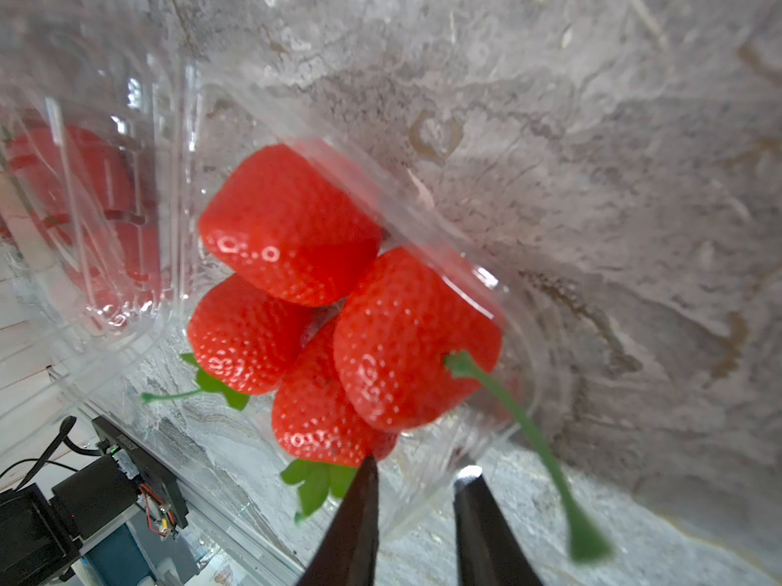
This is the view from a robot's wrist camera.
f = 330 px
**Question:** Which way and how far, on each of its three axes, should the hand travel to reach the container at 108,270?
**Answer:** 5.4 inches to the left, 1.1 inches up, 2.7 inches forward

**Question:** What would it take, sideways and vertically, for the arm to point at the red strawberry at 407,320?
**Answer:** 0.1 inches to the left, 1.8 inches up

